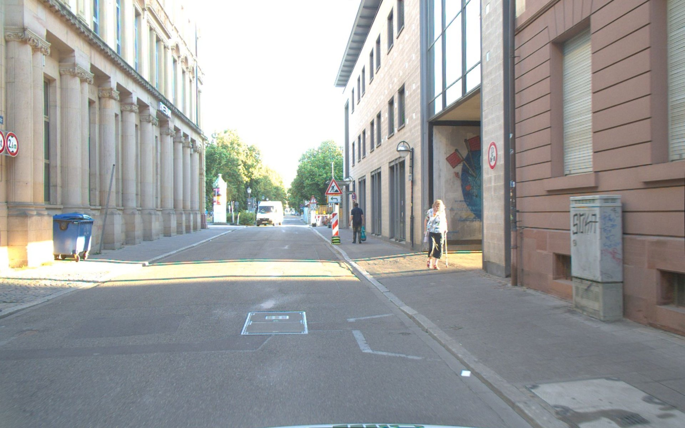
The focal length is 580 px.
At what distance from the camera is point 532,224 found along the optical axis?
10.5m

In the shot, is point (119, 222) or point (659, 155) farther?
point (119, 222)

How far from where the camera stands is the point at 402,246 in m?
22.3

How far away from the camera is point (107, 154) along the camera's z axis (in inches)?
881

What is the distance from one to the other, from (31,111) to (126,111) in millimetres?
10281

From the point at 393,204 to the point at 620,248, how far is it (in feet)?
61.0

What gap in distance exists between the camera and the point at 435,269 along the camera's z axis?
46.3 ft

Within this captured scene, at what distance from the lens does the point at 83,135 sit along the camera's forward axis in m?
19.3

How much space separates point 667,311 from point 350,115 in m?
37.6

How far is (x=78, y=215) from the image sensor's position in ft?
56.6

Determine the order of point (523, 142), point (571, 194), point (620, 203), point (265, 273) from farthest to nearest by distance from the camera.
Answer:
point (265, 273), point (523, 142), point (571, 194), point (620, 203)

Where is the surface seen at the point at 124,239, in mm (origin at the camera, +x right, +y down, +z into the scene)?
(-9634, 1175, 24822)

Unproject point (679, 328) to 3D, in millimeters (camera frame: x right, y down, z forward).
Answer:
(3727, 1263, 6475)

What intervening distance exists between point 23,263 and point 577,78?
13751 millimetres

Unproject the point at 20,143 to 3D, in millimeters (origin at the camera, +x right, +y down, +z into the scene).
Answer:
(-8480, -1640, 14897)

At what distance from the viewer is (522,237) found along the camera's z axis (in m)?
10.8

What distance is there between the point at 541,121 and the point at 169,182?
26597mm

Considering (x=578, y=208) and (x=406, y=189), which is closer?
(x=578, y=208)

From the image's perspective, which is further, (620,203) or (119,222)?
(119,222)

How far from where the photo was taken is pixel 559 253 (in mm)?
9417

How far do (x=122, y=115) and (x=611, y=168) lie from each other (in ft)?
73.4

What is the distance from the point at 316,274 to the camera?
14386 mm

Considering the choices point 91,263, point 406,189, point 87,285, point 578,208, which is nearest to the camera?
point 578,208
